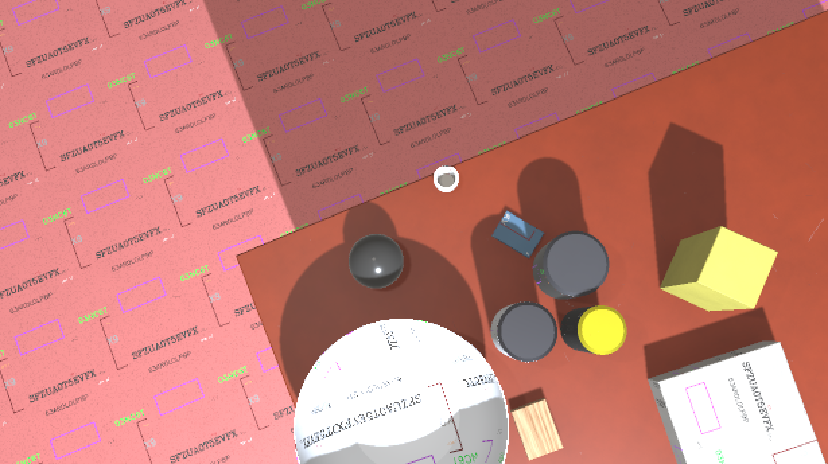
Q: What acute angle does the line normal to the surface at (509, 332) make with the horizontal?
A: 90°
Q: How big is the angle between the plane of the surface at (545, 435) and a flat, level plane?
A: 0°
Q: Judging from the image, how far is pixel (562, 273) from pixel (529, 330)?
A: 7.4 cm
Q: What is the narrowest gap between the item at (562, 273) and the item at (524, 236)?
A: 0.6 cm
